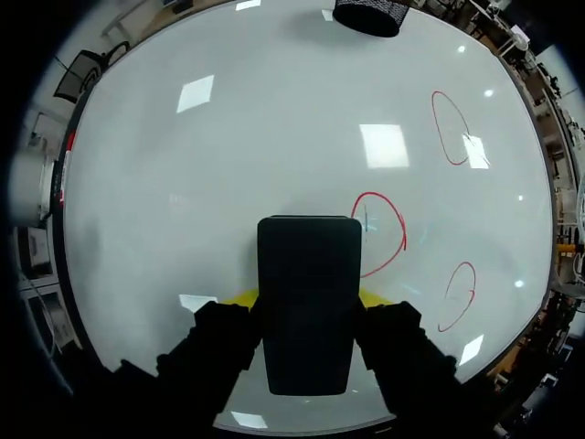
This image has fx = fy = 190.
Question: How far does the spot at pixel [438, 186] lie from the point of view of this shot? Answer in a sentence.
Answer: The range from the camera to the spot at pixel [438, 186] is 11.9 cm.

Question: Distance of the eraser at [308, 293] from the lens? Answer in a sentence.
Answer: Seen from the camera, the eraser at [308, 293] lies at a depth of 8.3 cm.

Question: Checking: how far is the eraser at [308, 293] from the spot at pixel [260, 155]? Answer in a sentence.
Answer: The actual distance between the eraser at [308, 293] and the spot at pixel [260, 155] is close to 8.8 cm.

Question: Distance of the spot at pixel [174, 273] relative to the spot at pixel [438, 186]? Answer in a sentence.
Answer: Going straight from the spot at pixel [438, 186] to the spot at pixel [174, 273] covers 20.8 cm.

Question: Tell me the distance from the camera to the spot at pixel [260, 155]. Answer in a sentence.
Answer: The z-distance from the camera to the spot at pixel [260, 155] is 11.8 cm.

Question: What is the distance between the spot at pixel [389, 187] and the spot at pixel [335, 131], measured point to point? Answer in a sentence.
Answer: Taking depth into account, the spot at pixel [389, 187] and the spot at pixel [335, 131] are 5.2 cm apart.

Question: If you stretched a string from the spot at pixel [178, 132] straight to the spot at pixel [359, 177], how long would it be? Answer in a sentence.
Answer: A straight line from the spot at pixel [178, 132] to the spot at pixel [359, 177] would be 14.2 cm long.

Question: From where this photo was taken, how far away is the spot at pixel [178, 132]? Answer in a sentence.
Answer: From the lens, the spot at pixel [178, 132] is about 11.8 cm away.

